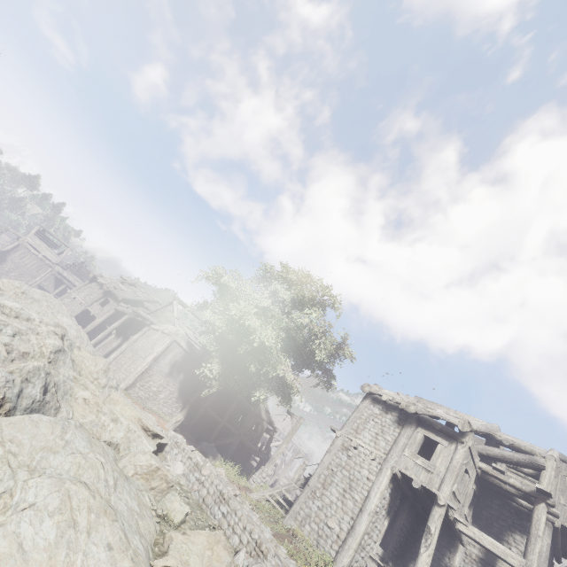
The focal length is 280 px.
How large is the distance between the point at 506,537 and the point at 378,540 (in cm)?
597

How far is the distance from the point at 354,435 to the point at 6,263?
47.9 m

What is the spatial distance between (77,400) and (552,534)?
21.3 m

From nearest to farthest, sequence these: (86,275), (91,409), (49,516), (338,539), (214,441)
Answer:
1. (49,516)
2. (91,409)
3. (338,539)
4. (214,441)
5. (86,275)

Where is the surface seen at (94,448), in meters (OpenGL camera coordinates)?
(-4.31, -3.76, -6.46)

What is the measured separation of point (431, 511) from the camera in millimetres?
11062

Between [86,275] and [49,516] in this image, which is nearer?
[49,516]

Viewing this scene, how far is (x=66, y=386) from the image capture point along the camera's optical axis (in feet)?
29.6

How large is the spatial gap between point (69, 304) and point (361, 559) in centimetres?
3371

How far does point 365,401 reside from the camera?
15.7 m

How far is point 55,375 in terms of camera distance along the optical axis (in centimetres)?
873

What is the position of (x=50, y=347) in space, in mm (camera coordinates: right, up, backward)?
(-7199, -1981, -8742)

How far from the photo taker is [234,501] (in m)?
8.42

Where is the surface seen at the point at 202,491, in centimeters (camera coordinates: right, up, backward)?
(-264, -676, -922)

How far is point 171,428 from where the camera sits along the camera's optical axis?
17438 mm

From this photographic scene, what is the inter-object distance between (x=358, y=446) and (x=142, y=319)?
912 inches

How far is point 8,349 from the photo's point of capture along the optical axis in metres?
7.09

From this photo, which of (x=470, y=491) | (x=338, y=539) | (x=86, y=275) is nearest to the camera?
(x=338, y=539)

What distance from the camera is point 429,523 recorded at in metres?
10.8

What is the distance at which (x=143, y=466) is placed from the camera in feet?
23.4

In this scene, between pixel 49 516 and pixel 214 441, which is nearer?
pixel 49 516

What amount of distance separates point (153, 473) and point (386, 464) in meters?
10.3

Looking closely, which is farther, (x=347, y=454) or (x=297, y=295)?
(x=297, y=295)
